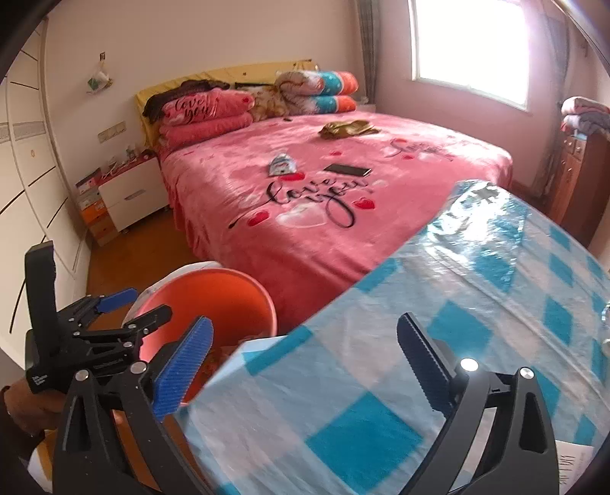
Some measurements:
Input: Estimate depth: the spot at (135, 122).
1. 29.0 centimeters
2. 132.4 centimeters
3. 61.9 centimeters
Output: 2.
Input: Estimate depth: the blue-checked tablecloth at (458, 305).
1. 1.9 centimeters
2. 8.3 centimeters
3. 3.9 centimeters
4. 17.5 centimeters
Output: 4.
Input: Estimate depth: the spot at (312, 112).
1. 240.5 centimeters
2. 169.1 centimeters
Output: 2.
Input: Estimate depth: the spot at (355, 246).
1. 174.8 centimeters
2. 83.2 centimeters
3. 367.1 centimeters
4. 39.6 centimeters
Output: 4.
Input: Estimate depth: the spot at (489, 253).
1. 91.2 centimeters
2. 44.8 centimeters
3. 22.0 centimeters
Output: 3.
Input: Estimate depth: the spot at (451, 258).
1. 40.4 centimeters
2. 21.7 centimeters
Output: 2.
